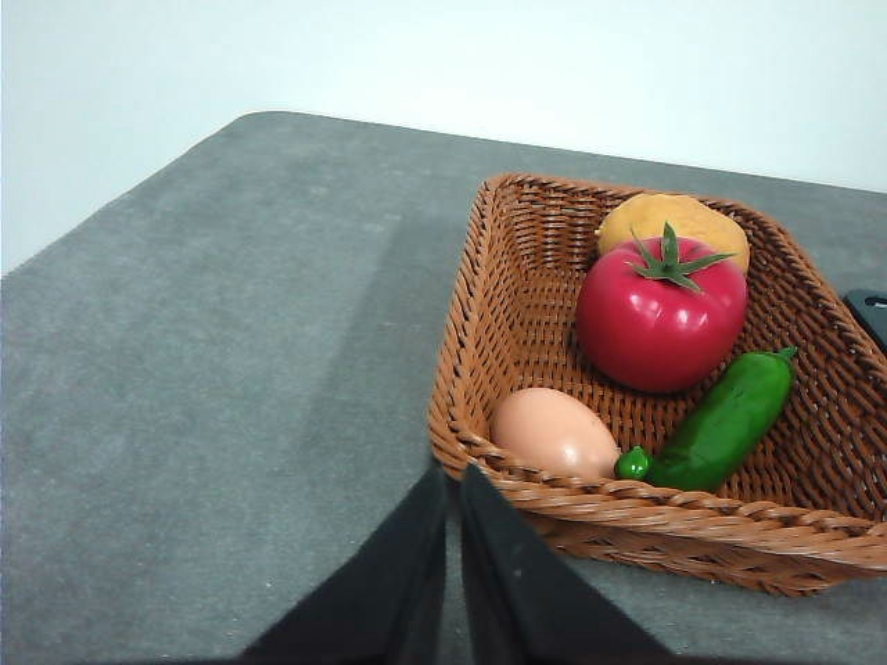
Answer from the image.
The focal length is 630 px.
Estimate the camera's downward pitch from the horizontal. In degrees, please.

33

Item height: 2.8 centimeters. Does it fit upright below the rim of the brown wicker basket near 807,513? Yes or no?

Yes

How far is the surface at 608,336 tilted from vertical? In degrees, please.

6

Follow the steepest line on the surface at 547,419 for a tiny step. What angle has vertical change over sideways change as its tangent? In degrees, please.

20

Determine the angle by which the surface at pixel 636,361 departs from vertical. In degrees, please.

15

